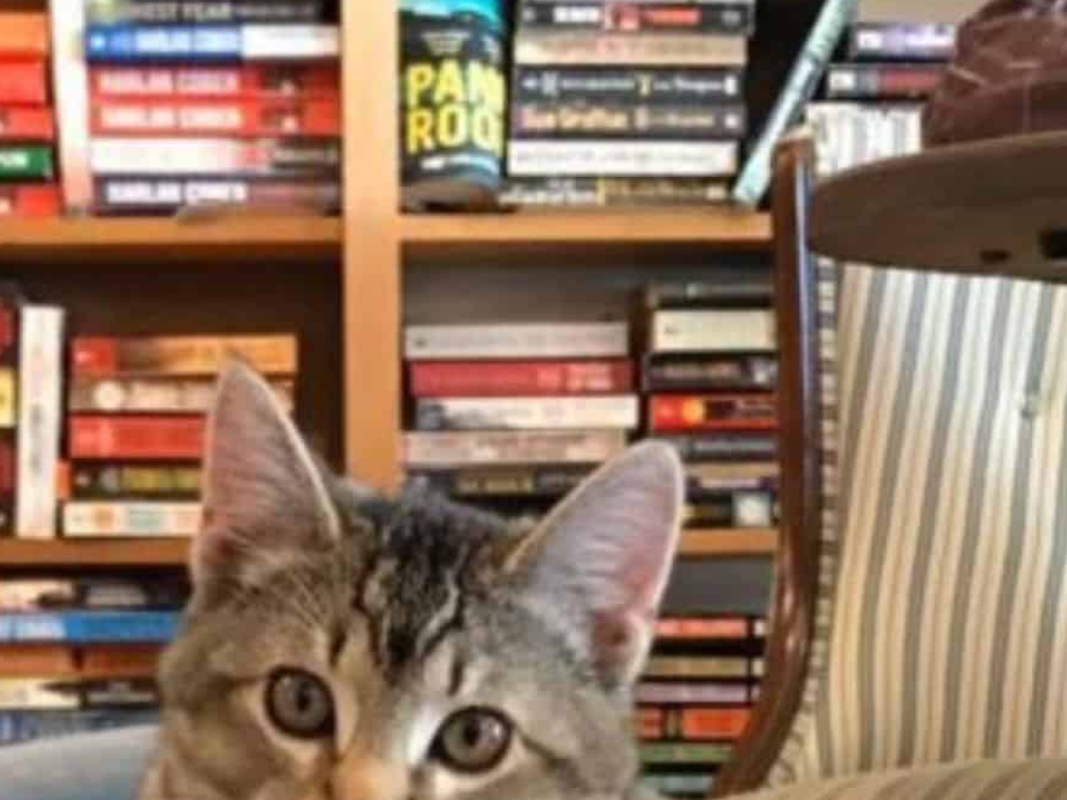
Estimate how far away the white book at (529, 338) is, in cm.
224.6
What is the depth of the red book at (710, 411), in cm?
224.6
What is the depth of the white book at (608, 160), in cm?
220.3
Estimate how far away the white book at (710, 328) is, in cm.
223.2
